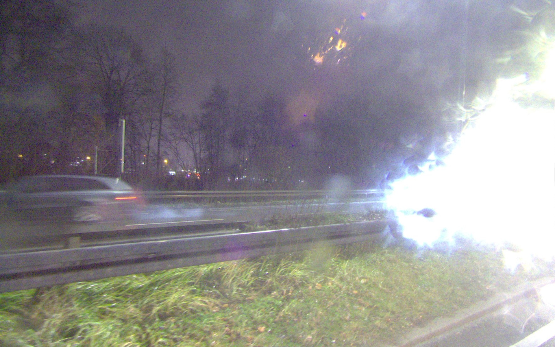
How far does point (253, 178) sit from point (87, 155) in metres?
11.6

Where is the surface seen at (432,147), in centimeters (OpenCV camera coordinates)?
(1988, -356, 3694)

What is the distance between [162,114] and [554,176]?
99.2 m

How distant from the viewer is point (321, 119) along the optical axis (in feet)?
182

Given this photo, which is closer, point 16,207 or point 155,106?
point 16,207

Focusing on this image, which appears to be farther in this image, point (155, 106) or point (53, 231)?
point (155, 106)

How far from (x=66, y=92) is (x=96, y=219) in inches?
825

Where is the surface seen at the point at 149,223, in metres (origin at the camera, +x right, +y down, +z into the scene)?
(-4.28, 1.52, 9.38)

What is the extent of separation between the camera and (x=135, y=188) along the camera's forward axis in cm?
938

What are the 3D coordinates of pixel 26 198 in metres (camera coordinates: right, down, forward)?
(-6.97, 0.60, 7.85)

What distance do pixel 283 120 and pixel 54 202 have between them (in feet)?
120

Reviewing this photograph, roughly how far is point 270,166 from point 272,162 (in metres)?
1.84

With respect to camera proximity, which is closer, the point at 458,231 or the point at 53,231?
the point at 458,231

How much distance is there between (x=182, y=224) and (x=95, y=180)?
326 centimetres

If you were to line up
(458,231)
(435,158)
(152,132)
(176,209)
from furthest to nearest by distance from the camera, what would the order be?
(152,132), (435,158), (176,209), (458,231)

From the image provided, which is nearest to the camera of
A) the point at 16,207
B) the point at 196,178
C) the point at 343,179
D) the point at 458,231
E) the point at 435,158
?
the point at 458,231

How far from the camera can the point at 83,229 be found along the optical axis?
855cm

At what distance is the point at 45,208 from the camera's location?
808 cm

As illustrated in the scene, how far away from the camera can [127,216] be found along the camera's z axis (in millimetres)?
9114

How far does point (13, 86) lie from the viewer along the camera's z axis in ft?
53.8

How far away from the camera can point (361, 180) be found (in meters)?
27.0

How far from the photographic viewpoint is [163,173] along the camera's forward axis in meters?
16.6

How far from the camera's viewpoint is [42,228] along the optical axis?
7.96 metres
